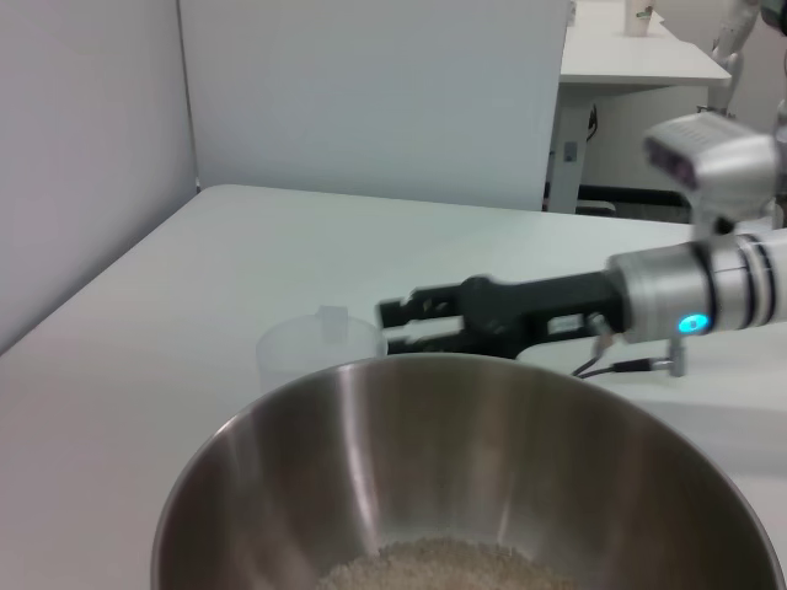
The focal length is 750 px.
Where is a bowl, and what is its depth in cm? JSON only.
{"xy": [367, 455], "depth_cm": 37.5}
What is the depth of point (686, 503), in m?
0.313
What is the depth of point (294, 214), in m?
0.760
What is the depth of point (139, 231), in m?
0.733
